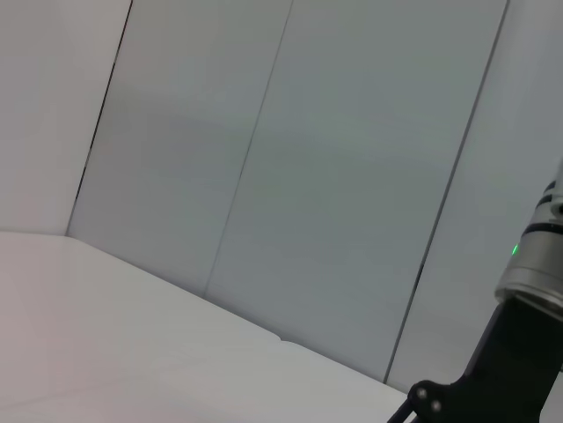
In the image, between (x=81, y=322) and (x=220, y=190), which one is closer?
(x=81, y=322)

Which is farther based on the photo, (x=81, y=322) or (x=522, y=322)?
(x=81, y=322)

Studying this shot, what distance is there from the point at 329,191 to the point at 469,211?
228 millimetres

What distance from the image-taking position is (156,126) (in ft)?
3.555

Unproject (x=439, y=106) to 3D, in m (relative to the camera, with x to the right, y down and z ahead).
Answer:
(0.259, -0.172, 0.855)

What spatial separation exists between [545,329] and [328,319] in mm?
580

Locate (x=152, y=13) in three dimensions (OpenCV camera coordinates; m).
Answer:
(-0.250, -0.409, 1.100)

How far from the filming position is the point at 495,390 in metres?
0.331

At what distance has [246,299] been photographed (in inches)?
38.20

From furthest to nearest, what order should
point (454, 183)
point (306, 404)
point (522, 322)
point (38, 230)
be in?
point (38, 230) → point (454, 183) → point (306, 404) → point (522, 322)

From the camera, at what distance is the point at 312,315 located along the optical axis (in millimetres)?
910

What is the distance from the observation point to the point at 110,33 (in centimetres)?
110.2

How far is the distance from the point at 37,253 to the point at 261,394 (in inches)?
20.73

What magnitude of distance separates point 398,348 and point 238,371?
0.276 metres

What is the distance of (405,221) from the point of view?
2.819 ft

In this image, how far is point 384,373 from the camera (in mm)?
844

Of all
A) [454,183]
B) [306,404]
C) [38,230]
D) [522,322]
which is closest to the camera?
[522,322]

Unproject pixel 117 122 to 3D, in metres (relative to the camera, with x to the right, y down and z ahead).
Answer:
(-0.329, -0.193, 1.121)

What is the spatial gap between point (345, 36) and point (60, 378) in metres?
0.698

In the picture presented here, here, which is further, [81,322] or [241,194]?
[241,194]

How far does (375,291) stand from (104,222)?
585 millimetres

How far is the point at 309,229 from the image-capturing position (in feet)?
3.051

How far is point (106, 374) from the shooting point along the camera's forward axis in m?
0.577
